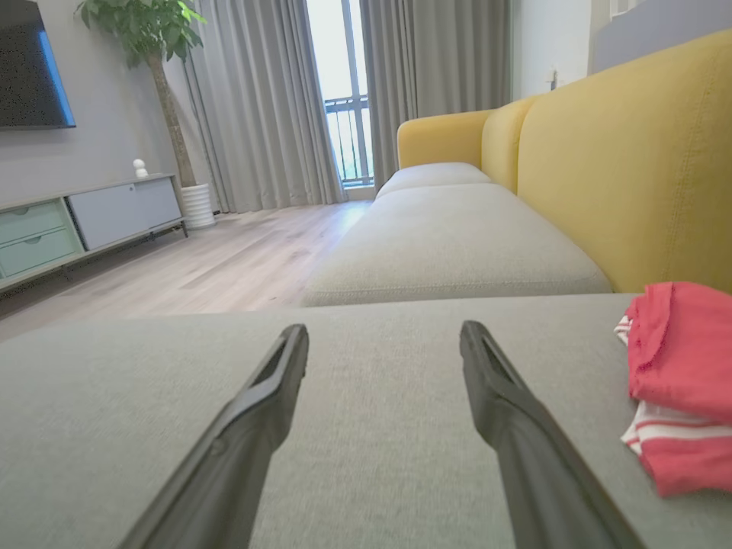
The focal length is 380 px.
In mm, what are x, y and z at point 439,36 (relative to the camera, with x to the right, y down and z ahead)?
(614, -1982, 3232)

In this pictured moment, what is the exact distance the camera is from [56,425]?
0.307 meters

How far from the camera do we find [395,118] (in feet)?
11.510

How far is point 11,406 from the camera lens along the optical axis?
1.139 feet

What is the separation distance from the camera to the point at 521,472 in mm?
65

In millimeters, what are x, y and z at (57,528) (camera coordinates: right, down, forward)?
(-190, 156, 215)

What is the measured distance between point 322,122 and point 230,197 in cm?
124.7

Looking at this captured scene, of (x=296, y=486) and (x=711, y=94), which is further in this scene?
(x=711, y=94)

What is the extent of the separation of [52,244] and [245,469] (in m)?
2.523

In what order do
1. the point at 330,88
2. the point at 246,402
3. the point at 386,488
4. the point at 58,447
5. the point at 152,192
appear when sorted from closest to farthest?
the point at 246,402, the point at 386,488, the point at 58,447, the point at 152,192, the point at 330,88

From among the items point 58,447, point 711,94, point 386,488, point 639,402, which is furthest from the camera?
point 711,94

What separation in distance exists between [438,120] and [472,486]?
2765 millimetres

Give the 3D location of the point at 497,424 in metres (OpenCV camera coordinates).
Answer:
(0.028, 0.032, 0.078)

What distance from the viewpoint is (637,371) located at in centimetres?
24.1

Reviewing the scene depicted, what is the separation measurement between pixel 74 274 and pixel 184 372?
8.447 ft

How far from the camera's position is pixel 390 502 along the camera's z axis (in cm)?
20.2

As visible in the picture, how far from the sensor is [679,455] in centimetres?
18.8

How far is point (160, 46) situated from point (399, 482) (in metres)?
3.715

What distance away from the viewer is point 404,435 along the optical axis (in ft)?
0.810

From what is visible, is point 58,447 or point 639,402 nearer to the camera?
point 639,402

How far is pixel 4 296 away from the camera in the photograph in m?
2.025

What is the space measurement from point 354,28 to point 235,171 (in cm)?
173.3
